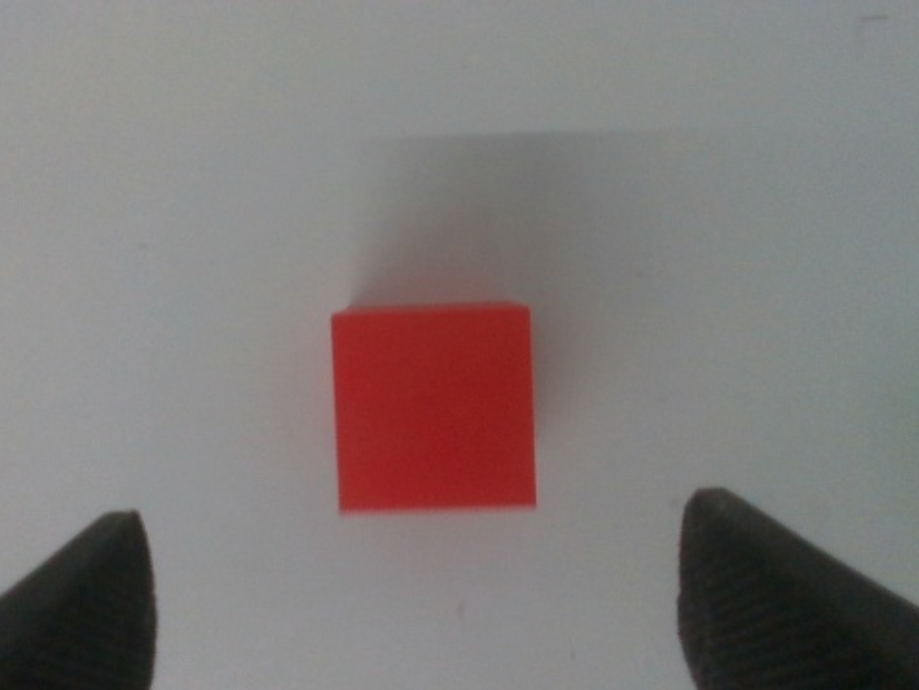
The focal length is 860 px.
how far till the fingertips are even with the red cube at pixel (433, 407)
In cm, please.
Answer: 8.8
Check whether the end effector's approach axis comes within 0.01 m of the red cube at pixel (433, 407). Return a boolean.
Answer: false
